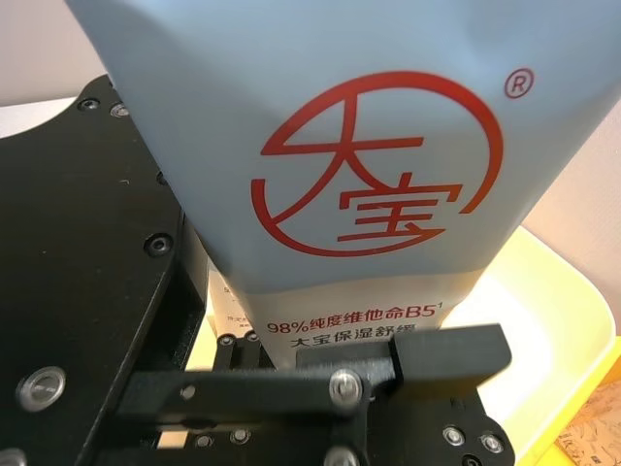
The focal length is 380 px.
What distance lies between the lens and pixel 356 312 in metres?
0.127

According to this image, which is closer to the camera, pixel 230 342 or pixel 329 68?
pixel 329 68

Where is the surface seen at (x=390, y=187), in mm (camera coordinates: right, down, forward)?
(18, -10, 86)

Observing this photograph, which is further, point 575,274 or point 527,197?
point 575,274

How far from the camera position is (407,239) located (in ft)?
0.329

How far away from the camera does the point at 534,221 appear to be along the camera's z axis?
0.343m

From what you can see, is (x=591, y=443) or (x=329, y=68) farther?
(x=591, y=443)

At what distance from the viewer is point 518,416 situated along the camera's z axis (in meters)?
0.282

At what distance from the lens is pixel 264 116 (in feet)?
0.233

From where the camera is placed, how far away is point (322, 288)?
0.377ft

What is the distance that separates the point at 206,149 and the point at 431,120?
4.5 cm

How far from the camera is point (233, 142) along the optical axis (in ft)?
0.245

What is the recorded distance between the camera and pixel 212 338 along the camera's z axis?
312mm

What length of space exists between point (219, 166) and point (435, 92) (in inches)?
1.76

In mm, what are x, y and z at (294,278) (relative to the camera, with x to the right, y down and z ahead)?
(-5, 13, 110)

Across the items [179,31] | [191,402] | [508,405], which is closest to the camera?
[179,31]

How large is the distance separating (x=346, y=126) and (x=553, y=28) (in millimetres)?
38

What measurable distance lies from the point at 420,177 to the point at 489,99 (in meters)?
0.020

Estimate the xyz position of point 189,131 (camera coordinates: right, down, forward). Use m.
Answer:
(-0.024, -0.020, 0.074)

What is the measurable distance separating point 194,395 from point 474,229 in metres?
0.080

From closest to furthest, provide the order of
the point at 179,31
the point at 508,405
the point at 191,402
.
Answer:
the point at 179,31 → the point at 191,402 → the point at 508,405

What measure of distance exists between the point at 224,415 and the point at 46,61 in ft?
2.061

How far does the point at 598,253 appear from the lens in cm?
30.8
